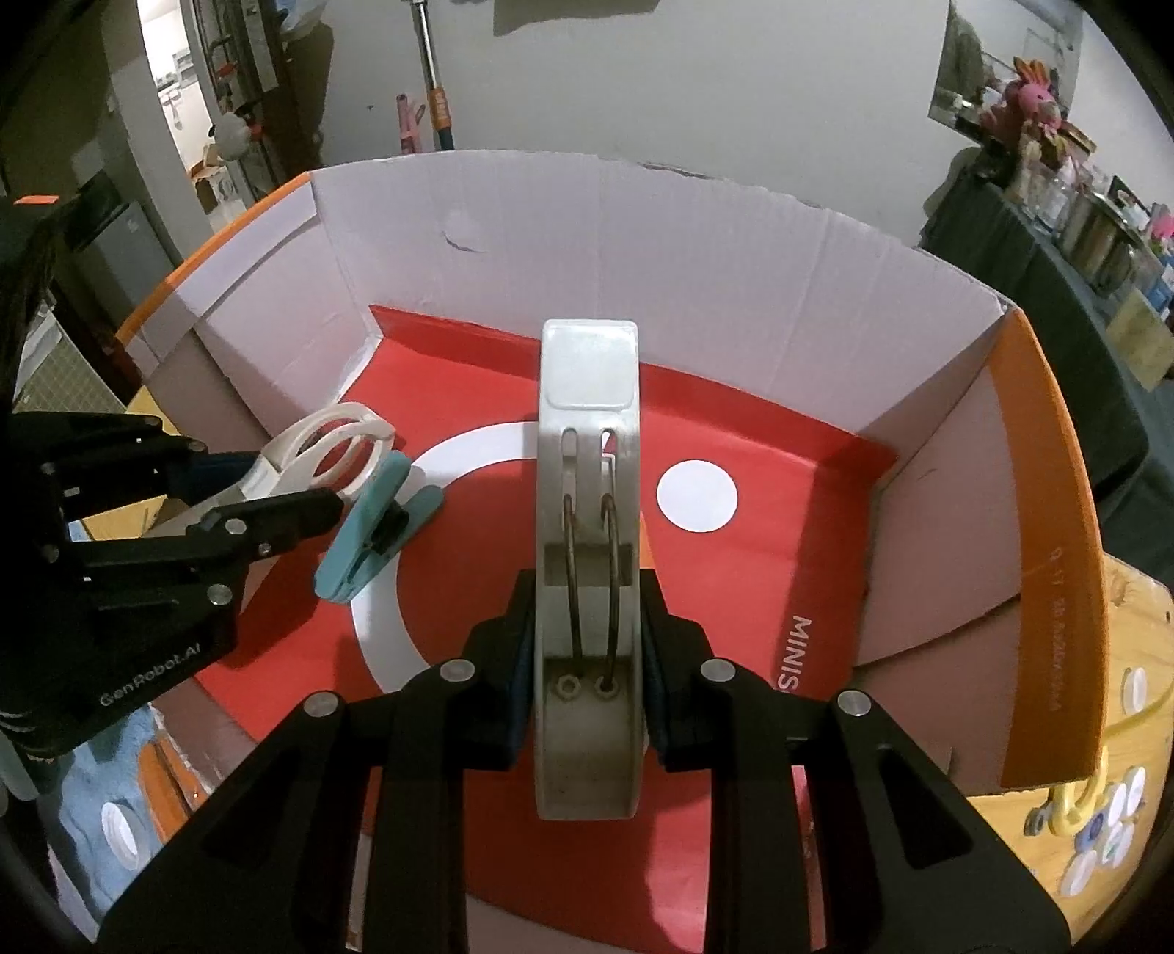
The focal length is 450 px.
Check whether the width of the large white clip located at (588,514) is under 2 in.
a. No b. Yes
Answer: b
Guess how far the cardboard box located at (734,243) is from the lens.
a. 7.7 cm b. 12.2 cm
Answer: b
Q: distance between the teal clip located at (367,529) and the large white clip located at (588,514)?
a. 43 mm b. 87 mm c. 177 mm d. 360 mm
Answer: b
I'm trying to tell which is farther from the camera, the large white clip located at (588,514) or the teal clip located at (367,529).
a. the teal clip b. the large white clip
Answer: a
